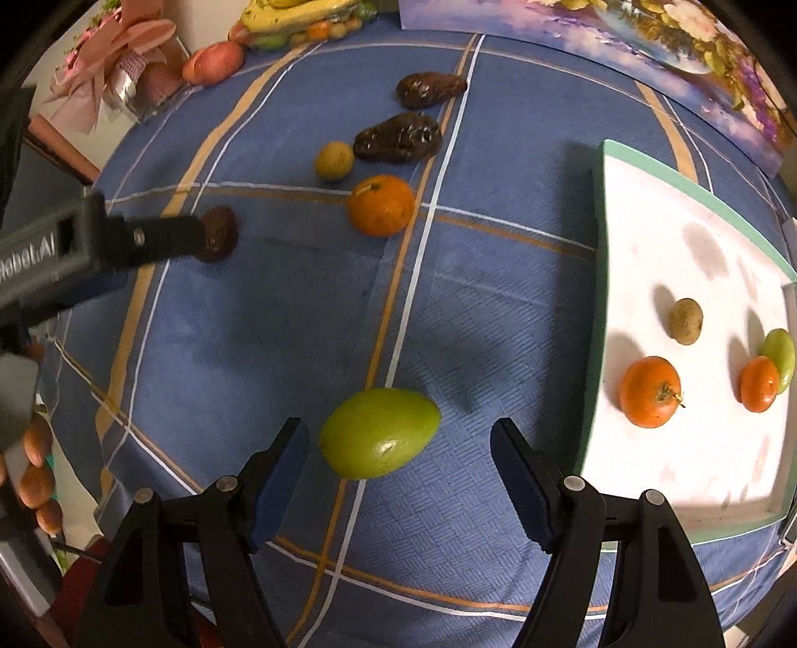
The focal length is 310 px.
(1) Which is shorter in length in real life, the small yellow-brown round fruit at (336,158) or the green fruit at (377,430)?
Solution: small yellow-brown round fruit
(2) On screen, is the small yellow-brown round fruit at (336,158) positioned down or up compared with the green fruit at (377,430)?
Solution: up
